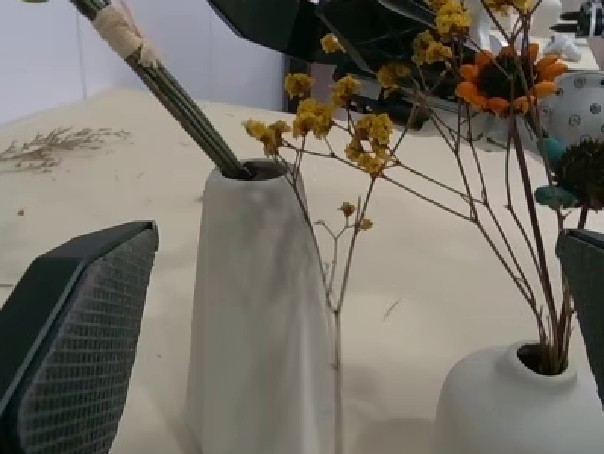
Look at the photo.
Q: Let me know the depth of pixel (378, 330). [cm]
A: 40.2 cm
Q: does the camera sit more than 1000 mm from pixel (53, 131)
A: nope
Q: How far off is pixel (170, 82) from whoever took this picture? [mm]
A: 224 mm
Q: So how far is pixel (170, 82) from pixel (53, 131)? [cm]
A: 59.8 cm
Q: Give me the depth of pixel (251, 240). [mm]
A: 242 mm
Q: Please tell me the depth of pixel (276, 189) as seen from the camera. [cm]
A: 24.1 cm
